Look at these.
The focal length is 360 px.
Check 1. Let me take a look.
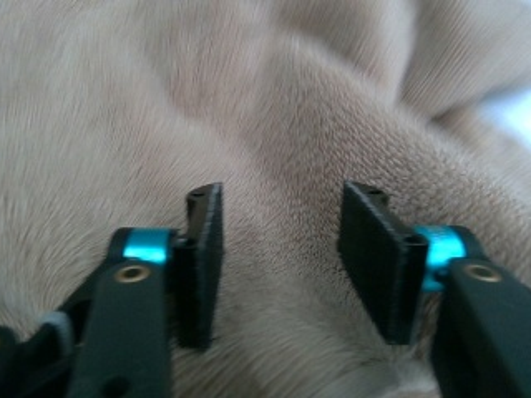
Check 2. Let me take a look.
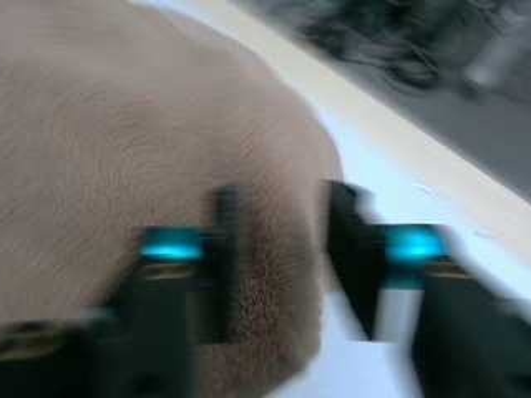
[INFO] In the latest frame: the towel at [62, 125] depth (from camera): 0.147 m.
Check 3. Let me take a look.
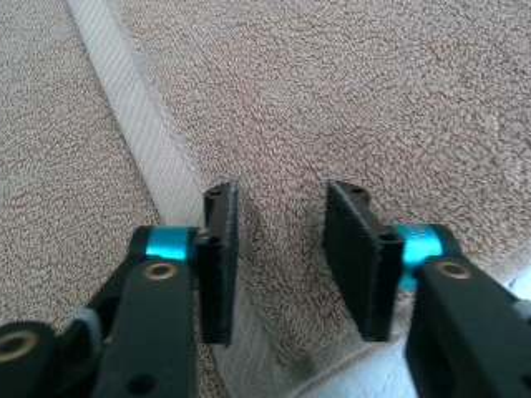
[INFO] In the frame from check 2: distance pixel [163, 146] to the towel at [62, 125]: 0.046 m.
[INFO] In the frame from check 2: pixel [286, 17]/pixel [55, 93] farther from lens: Pixel [286, 17].
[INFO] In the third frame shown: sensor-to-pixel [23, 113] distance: 0.168 m.
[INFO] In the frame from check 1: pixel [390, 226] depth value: 0.085 m.
